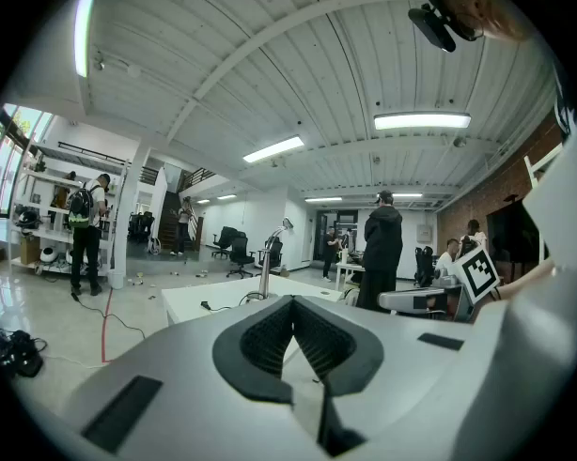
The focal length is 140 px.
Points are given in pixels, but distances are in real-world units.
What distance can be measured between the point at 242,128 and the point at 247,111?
0.41 metres

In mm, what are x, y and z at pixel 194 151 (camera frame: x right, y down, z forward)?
(-2133, -1795, 2641)

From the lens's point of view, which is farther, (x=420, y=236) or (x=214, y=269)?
(x=420, y=236)

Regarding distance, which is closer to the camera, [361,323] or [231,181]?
[361,323]

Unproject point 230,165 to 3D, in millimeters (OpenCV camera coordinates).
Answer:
(-1513, -1696, 3369)

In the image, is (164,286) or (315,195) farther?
(315,195)

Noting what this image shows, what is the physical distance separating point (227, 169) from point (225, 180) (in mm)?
672

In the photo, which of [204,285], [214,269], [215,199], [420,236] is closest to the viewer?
[204,285]

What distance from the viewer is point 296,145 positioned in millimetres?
1899

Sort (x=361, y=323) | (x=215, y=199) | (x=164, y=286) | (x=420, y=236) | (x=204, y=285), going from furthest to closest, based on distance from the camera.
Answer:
(x=215, y=199)
(x=420, y=236)
(x=164, y=286)
(x=204, y=285)
(x=361, y=323)

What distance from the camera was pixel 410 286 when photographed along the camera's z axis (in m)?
3.40

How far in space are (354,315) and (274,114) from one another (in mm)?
2431

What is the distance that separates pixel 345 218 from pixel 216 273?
4516 mm

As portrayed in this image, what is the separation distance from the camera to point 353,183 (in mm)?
3681

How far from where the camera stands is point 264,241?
13.995 feet

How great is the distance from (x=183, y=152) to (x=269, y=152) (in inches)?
80.31

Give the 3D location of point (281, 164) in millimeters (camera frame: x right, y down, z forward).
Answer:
(-147, -1356, 2753)

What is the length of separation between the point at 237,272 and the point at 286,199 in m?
2.45

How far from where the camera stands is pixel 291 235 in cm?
437.8

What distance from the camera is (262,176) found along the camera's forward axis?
3836mm

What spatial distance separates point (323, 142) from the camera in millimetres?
2254

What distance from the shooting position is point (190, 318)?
36.7 cm

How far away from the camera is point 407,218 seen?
166.99 inches
